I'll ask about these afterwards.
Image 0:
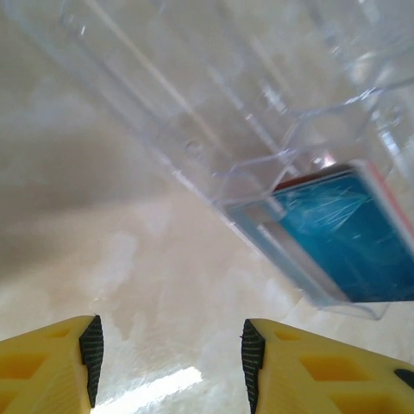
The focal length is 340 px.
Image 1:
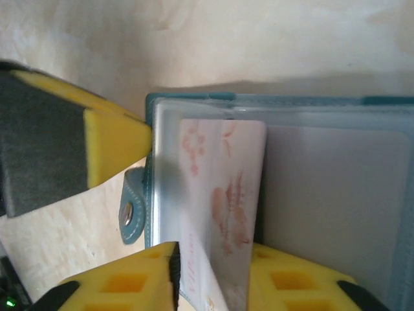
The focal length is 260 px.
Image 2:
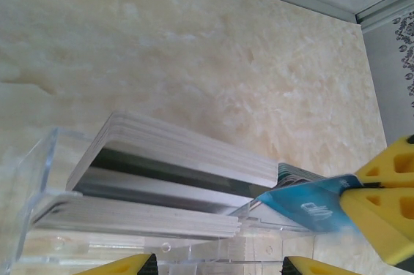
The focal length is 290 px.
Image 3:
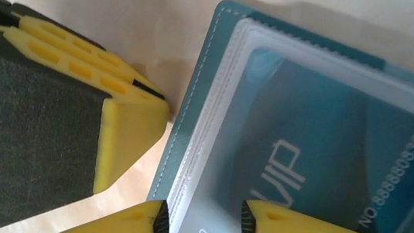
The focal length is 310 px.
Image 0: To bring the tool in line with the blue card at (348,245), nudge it right.
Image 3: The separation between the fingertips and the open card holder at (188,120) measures 3.4 centimetres.
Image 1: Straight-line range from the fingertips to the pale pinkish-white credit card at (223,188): 2.8 centimetres.
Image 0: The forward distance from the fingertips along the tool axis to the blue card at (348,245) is 4.6 centimetres.
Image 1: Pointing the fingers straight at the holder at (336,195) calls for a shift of 4.0 centimetres to the right and 2.7 centimetres up.
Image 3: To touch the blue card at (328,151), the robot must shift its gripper 3.3 centimetres to the right, 2.4 centimetres up and 0.1 centimetres back.
